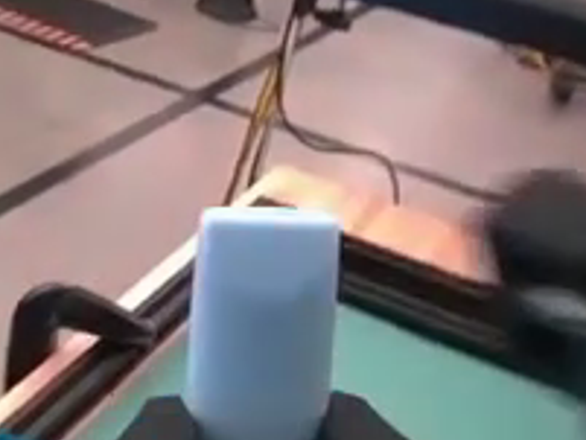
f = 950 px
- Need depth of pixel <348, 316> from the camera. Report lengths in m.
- Estimated at 0.616 m.
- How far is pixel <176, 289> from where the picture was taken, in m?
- I'd estimate 0.579 m.
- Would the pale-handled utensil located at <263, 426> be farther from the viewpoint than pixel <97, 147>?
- no
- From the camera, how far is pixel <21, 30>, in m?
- 3.506 m or so.
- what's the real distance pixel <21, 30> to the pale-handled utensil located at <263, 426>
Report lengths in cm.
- My estimate is 363.4 cm.
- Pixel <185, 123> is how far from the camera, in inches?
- Looks like 120.8 in.
